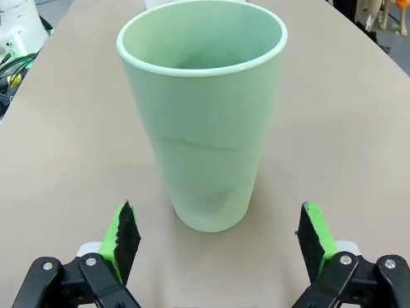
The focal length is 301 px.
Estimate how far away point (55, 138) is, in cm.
31.3
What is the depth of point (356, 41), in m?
0.466
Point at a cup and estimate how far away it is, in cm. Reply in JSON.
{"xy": [202, 118], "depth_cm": 13.5}
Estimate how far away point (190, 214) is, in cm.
21.7
